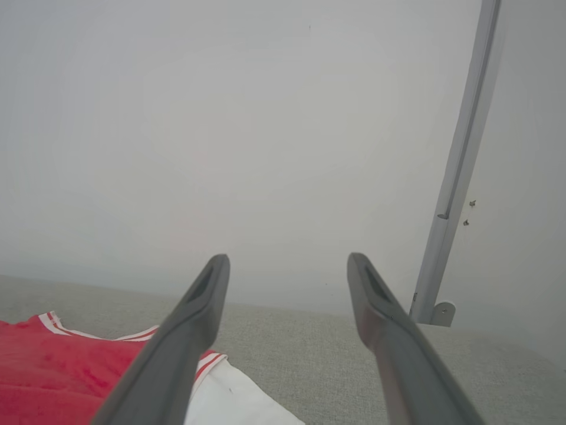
What distance separates pixel x=296, y=283 from pixel x=517, y=309? (in cm) -> Roughly 45.6 cm.
Depth estimate for pixel x=517, y=309, please. (in cm) -> Roughly 58.8 cm.
How much distance separates the camera from pixel x=460, y=148? (in cm) -> Roughly 47.7 cm.
pixel x=27, y=307 further than 25 cm from cam
True or false? -> True.
Now find how far pixel x=27, y=307 is from pixel x=132, y=56. (in cm) -> Roughly 40.5 cm.
What's the depth of pixel x=559, y=268 in this frame? (in cm) -> Roughly 54.9 cm.
What's the 3D distance pixel x=559, y=268 to pixel x=460, y=148? (in cm) -> Roughly 33.1 cm.
Which is the closer of the two, pixel x=296, y=283 or pixel x=132, y=56? -> Pixel x=132, y=56.
